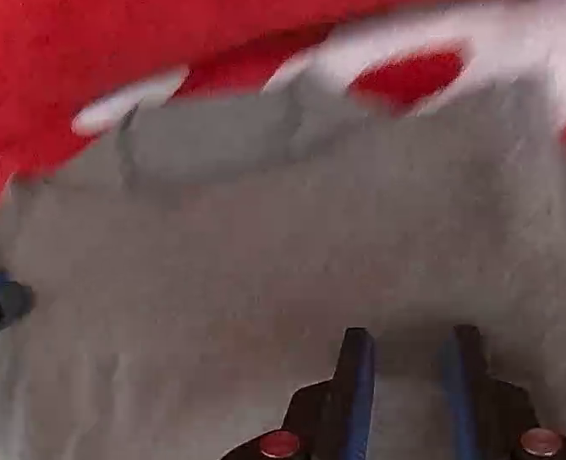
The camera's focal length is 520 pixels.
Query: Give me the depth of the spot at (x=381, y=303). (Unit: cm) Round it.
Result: 14cm
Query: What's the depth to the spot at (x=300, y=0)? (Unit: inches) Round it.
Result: 5in
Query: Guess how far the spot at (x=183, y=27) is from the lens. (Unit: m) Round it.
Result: 0.15m
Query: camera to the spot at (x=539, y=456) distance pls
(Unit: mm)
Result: 70mm
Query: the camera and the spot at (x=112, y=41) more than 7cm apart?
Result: yes
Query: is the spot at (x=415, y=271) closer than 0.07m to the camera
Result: no
